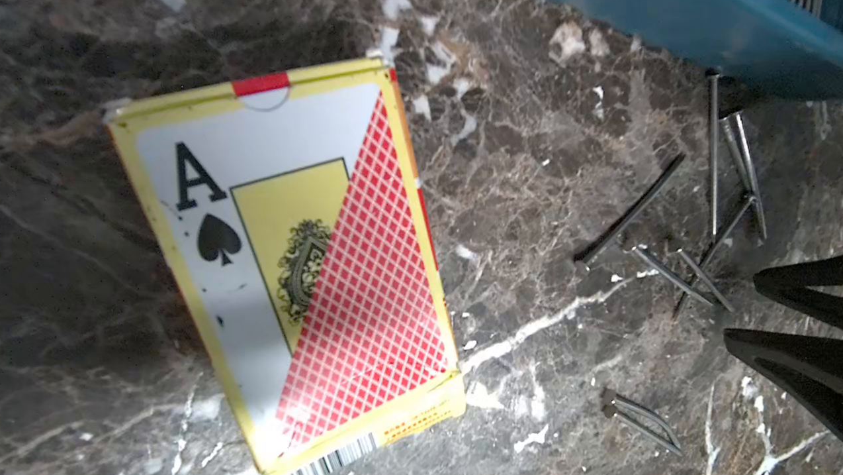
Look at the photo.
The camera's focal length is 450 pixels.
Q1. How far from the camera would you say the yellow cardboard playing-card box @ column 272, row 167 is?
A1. 11.0 centimetres

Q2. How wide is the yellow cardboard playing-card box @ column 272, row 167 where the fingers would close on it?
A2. 6.4 centimetres

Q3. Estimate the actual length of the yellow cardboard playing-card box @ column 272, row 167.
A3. 10.2 centimetres

